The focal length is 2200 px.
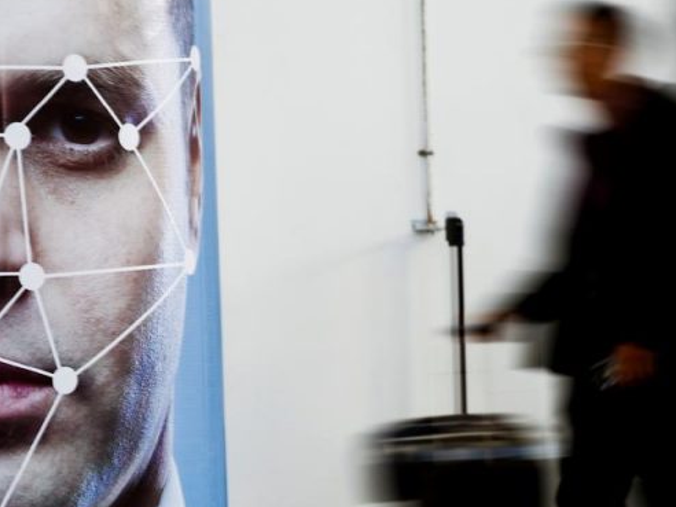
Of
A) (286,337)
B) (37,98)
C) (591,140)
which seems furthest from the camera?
(286,337)

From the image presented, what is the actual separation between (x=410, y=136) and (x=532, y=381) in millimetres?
1062

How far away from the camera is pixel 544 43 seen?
28.3ft

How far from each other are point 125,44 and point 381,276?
4707 mm

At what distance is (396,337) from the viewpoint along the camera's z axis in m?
8.30

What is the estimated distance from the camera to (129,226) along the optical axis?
3.63m

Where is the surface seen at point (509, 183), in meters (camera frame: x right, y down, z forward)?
(0.66, -0.27, 8.60)

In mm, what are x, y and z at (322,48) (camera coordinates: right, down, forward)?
(-59, -762, 8233)

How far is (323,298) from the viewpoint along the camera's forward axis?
817cm

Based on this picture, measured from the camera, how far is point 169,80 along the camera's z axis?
3712 millimetres

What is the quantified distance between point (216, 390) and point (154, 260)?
0.29 metres

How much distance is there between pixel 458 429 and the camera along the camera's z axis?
6069mm

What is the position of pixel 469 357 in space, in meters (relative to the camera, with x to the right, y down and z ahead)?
(0.50, 0.40, 8.47)

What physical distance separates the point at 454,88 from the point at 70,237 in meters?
5.05

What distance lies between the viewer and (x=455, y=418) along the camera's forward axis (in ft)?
20.2

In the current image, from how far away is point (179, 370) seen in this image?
12.2ft

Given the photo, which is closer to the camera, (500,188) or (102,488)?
(102,488)

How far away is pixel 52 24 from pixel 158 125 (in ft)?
0.90

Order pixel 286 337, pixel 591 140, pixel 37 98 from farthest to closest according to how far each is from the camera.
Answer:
pixel 286 337
pixel 591 140
pixel 37 98

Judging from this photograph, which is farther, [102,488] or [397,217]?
[397,217]

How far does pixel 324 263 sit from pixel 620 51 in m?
2.37

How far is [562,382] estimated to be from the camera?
5.88 meters
